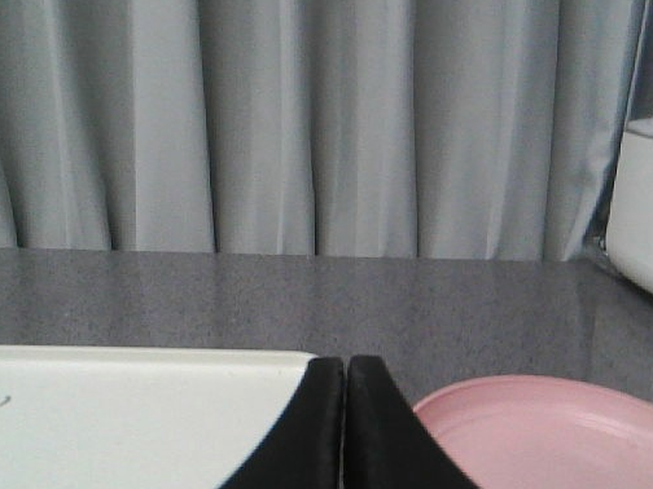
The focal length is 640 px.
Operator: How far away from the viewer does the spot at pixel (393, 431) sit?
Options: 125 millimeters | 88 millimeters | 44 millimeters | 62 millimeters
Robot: 88 millimeters
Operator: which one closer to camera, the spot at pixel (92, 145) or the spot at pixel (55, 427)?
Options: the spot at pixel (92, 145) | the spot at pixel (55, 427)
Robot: the spot at pixel (55, 427)
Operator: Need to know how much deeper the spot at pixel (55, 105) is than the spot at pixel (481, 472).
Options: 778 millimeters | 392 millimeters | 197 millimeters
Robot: 392 millimeters
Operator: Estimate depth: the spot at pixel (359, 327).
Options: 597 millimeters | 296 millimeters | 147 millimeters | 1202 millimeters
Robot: 597 millimeters
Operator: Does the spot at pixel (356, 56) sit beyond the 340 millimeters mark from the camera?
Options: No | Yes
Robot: Yes
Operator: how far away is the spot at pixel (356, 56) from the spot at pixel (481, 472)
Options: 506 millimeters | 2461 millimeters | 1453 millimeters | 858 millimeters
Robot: 506 millimeters
